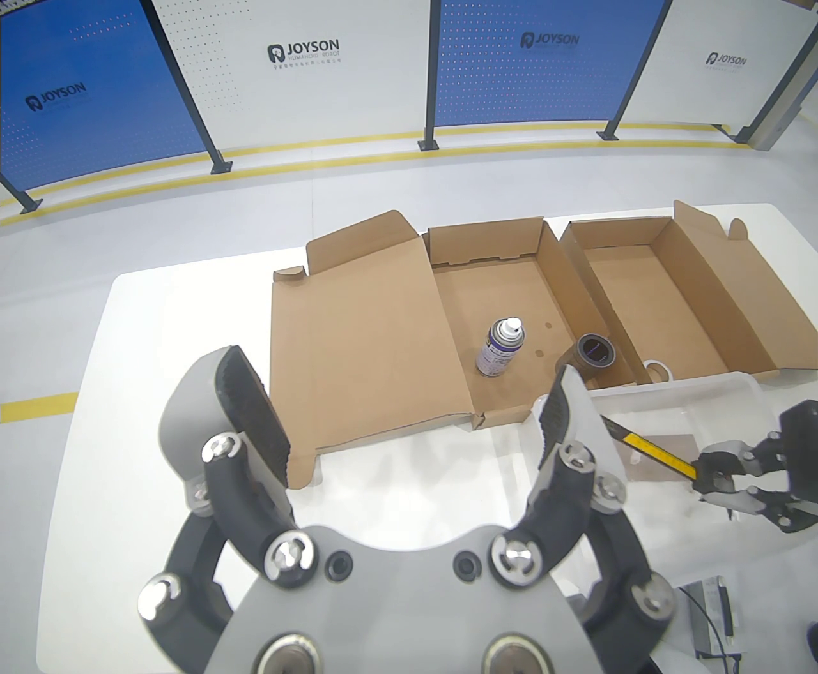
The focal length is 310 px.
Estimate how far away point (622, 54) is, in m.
1.807
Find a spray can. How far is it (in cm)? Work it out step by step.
Pixel: (498, 347)
Edges: (487, 341), (516, 353)
Size in the image = √((516 - 487)² + (353 - 341)²) = 31 px
Real size ≈ 3.8 cm
Distance = focal length × real size / size in the image = 310 × 3.8 / 31 = 38.0 cm
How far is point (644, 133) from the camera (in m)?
2.239
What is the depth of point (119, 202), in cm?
188.1
